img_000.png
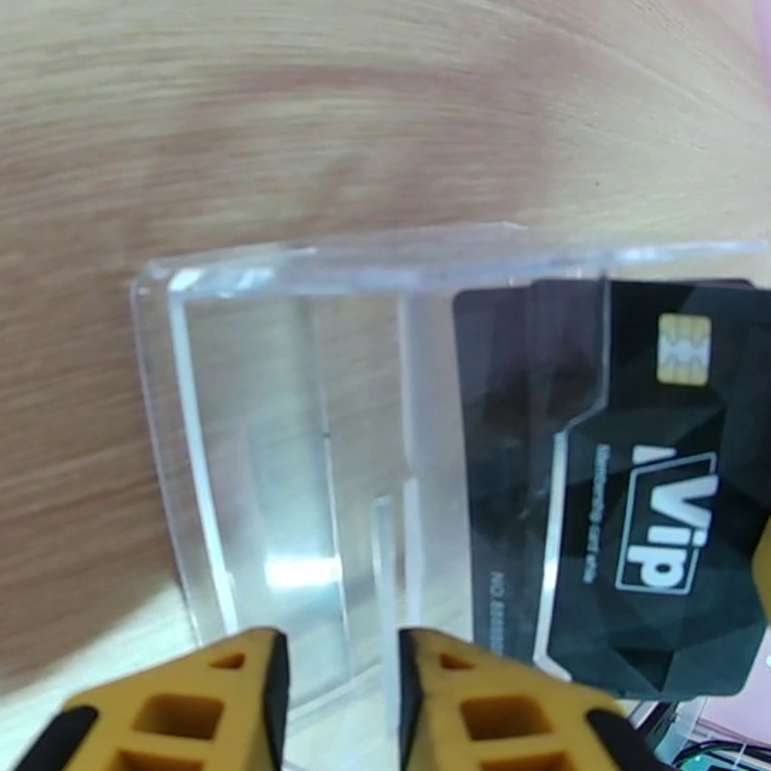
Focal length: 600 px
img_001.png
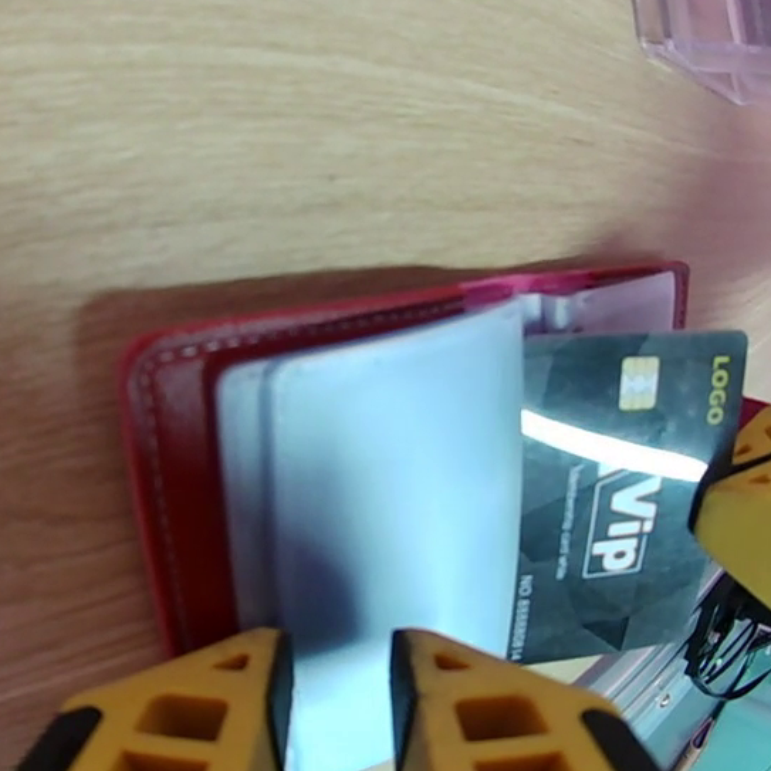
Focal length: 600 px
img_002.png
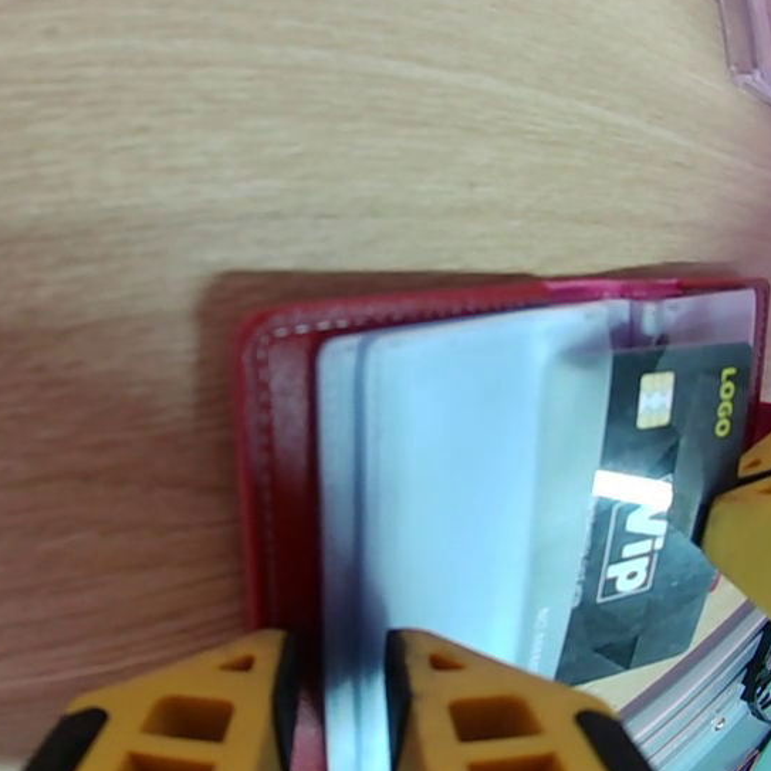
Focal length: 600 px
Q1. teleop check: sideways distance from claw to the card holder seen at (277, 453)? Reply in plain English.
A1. Looks like 1.0 cm left.

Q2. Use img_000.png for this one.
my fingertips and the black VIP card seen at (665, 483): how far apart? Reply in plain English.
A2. 6.1 cm in a straight line.

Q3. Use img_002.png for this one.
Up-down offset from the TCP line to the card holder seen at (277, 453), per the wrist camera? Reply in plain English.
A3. Move 3.3 cm up.

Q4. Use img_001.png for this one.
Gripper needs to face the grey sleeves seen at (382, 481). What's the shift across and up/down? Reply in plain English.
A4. Adjust 0.6 cm right and 2.4 cm up.

